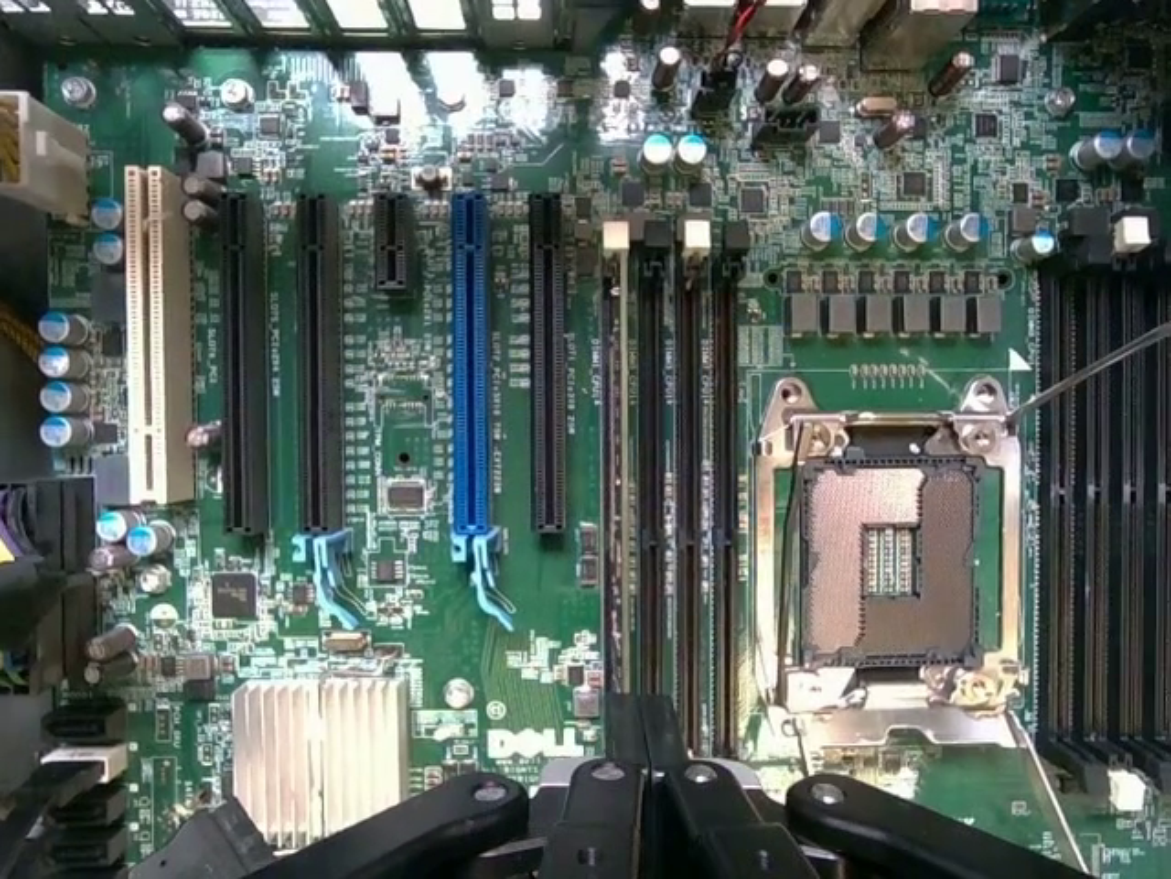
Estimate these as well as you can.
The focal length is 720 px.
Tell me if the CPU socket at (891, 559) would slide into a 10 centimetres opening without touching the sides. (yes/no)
yes

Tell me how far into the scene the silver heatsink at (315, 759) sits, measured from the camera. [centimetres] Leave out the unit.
19.2

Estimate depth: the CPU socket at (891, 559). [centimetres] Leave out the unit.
20.2

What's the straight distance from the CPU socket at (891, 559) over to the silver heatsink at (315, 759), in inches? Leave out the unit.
6.6

